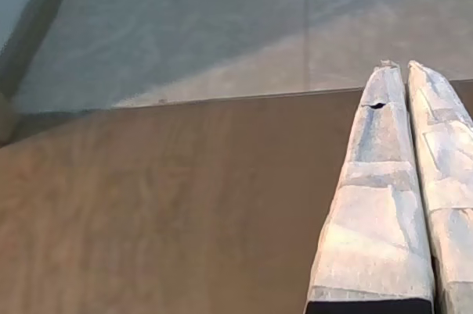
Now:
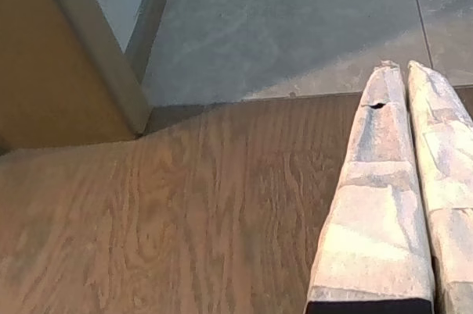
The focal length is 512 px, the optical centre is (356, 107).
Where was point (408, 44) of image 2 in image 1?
[288, 49]
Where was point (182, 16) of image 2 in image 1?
[71, 23]
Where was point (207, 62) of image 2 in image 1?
[85, 70]
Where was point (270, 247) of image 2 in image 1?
[109, 255]
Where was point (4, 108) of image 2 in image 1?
out of view
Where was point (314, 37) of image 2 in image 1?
[196, 42]
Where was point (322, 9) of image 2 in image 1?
[210, 15]
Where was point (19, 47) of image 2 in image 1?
out of view
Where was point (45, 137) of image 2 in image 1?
out of view
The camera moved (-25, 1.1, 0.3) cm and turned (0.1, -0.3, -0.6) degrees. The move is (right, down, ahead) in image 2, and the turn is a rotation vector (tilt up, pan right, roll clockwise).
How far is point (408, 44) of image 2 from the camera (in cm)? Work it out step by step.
Match in image 1: (288, 49)
Lens distortion: small
Corrected for the turn = (288, 49) rotated by (-0.1, 0.3, 0.6) degrees = (291, 49)
Disparity in x = 291 - 408 = -117 px
Pixels from centre = 291 - 356 = -65 px
Depth = (focal length * move right - pixels from centre * move ahead) / disparity = (512 * (-25) - (-65) * 0.3) / (-117) = (-12800 - (-19.5)) / (-117) = -12780.5 / (-117) = 109.2 cm
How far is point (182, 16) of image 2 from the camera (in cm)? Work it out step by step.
Match in image 1: (71, 23)
Lens distortion: small
Corrected for the turn = (71, 23) rotated by (-0.1, 0.3, 0.6) degrees = (75, 21)
Disparity in x = 75 - 182 = -107 px
Pixels from centre = 75 - 356 = -281 px
Depth = (focal length * move right - pixels from centre * move ahead) / disparity = (512 * (-25) - (-281) * 0.3) / (-107) = (-12800 - (-84.3)) / (-107) = -12715.7 / (-107) = 118.8 cm
